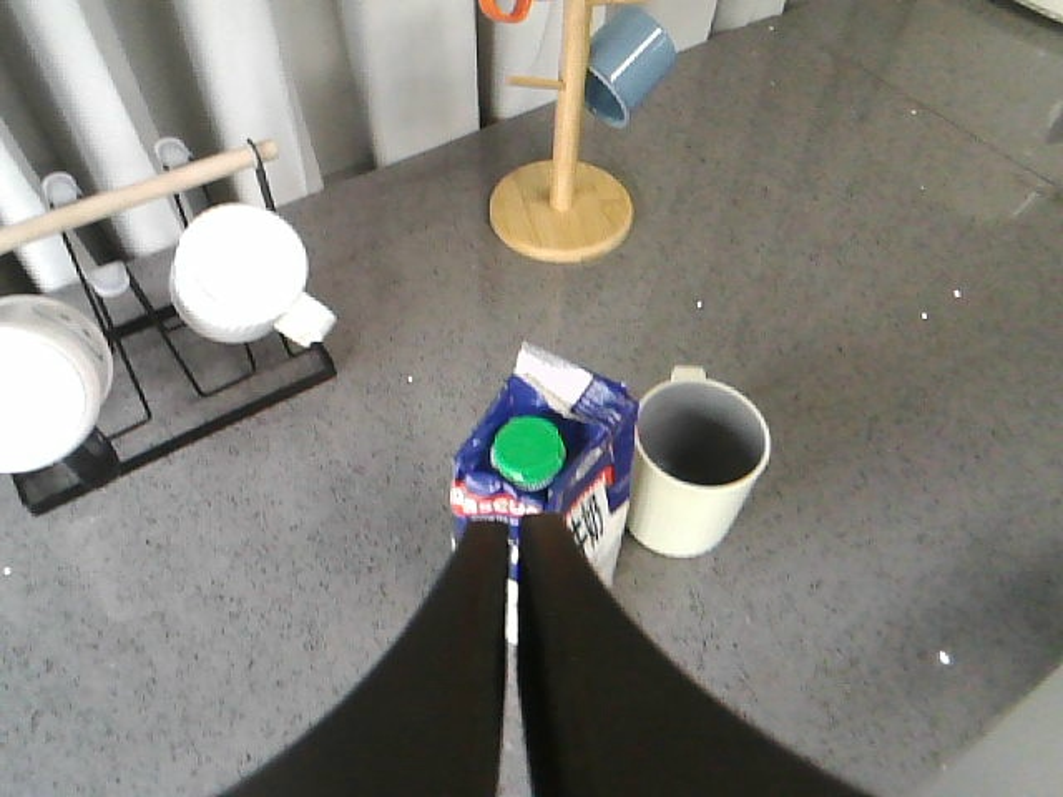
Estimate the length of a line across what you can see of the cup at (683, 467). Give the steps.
Physical span ≈ 11.7 cm
Opposite edges: (640, 541), (731, 387)
Apparent span = √((731 − 640)² + (541 − 387)²) = 179 px
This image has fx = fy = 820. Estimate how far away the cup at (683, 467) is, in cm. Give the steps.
Depth = focal length × physical span / apparent span = 820 × 11.7 / 179 = 53.6 cm
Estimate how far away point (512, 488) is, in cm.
36.8
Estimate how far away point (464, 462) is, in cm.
37.4
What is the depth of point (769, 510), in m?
0.564
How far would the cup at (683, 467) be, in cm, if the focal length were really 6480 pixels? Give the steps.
Depth = focal length × physical span / apparent span = 6480 × 11.7 / 179 = 423.6 cm
